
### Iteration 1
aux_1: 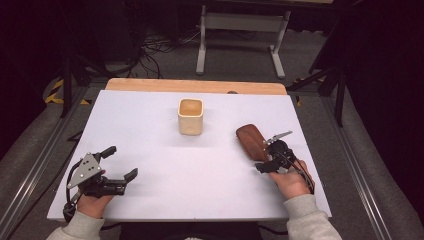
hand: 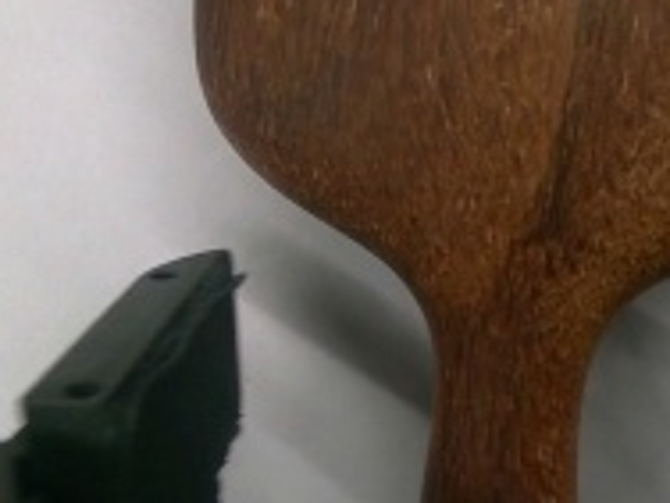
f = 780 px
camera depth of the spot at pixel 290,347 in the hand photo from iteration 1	114 millimetres
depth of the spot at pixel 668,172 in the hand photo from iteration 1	79 millimetres

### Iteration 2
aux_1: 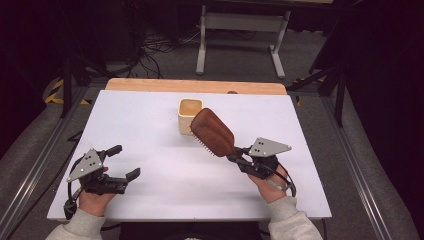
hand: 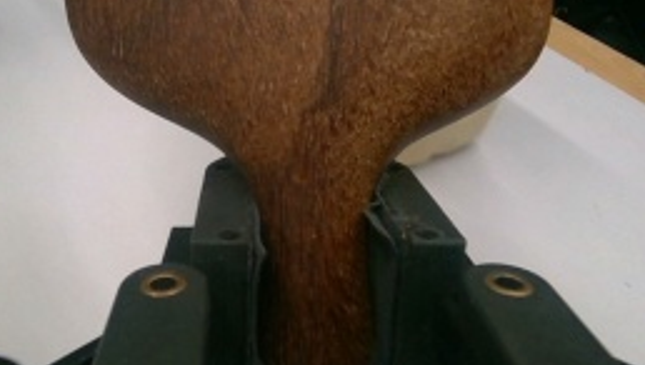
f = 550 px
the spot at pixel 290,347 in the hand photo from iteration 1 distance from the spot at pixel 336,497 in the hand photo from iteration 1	22 millimetres
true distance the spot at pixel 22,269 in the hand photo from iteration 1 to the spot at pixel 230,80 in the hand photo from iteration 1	52 millimetres
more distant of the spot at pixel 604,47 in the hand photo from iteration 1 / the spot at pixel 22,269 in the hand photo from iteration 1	The spot at pixel 22,269 in the hand photo from iteration 1
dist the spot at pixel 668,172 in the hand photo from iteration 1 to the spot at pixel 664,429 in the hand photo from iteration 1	45 millimetres
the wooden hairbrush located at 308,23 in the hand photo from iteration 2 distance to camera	82 millimetres
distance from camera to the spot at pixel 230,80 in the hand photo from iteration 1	87 millimetres
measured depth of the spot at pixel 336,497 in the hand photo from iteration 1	110 millimetres
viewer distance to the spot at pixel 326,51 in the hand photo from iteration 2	82 millimetres
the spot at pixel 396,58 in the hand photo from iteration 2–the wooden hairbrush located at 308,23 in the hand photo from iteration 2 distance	14 millimetres
